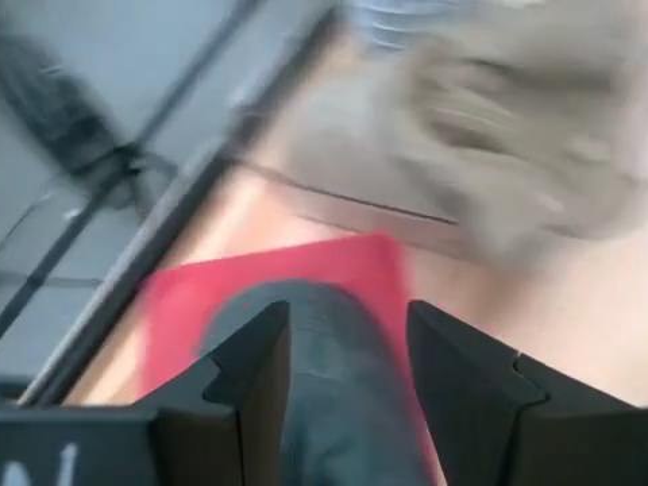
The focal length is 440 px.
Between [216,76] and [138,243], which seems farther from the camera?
[216,76]

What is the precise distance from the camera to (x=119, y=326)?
37.7 centimetres

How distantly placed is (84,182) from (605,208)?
1509 mm

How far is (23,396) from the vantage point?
35.6cm

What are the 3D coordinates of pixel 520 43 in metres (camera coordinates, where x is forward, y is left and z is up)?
(0.253, -0.112, 0.114)

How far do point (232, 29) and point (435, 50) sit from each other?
1.704 m

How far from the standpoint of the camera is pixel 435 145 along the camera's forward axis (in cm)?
24.6

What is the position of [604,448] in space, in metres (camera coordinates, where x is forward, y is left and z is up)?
(0.044, -0.028, -0.021)

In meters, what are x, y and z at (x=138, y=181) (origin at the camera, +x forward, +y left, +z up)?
(1.405, 0.605, 0.200)

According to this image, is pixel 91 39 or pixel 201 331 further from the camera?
pixel 91 39

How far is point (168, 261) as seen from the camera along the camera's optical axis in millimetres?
388

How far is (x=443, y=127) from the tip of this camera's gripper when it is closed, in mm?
200

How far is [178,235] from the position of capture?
0.394m

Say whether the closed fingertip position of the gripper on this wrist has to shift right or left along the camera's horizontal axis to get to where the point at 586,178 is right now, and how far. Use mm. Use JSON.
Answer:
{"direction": "right", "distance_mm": 135}

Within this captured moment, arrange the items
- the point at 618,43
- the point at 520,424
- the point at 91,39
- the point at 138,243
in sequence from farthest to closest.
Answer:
1. the point at 91,39
2. the point at 138,243
3. the point at 618,43
4. the point at 520,424

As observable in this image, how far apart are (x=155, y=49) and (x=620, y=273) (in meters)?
1.983

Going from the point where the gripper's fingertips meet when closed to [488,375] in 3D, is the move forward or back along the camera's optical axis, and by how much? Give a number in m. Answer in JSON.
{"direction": "back", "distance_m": 0.042}

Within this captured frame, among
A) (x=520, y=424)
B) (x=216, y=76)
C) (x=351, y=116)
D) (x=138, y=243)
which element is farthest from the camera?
(x=216, y=76)

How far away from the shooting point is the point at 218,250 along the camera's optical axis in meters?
0.383

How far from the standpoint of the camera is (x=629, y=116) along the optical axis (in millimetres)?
256

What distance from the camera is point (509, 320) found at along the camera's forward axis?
31.0 cm

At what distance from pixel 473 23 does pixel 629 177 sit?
0.427 ft

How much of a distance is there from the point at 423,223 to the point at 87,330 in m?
0.295

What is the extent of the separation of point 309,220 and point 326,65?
0.165m

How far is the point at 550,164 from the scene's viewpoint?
262 mm

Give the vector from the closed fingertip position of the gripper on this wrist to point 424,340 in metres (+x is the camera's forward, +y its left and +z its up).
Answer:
(-0.019, -0.014, 0.000)

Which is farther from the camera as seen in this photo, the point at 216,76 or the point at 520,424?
the point at 216,76
